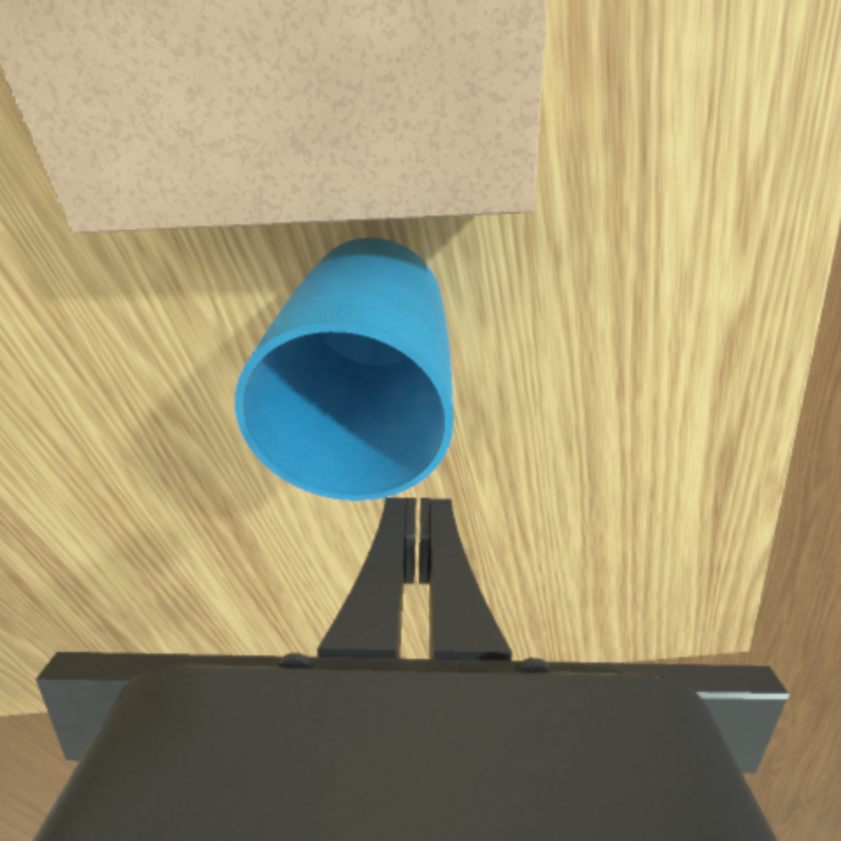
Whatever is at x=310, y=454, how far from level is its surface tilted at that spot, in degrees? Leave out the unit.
89
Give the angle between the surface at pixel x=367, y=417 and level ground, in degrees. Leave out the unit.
87
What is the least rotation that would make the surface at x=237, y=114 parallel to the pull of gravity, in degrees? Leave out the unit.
90
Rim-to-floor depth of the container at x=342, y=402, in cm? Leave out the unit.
8.6
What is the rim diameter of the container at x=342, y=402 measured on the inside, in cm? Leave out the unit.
6.6
